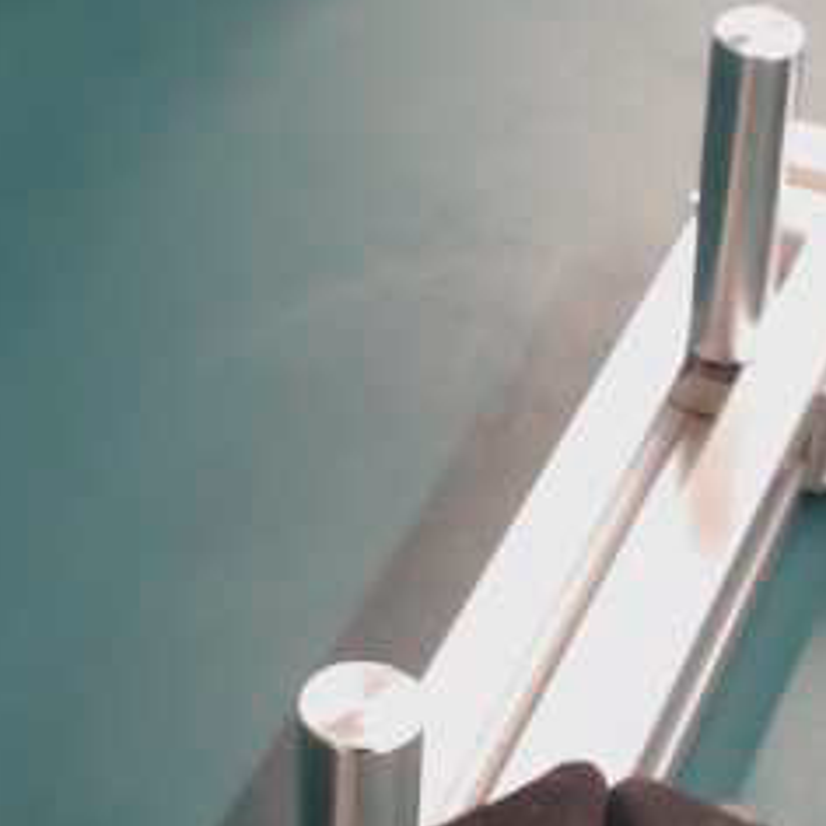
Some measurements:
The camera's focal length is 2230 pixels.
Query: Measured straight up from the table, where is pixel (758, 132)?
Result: 7.0 centimeters
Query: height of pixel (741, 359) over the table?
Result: 2.8 centimeters
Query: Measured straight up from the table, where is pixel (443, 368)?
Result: 0.0 centimeters
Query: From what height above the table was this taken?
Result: 23.0 centimeters
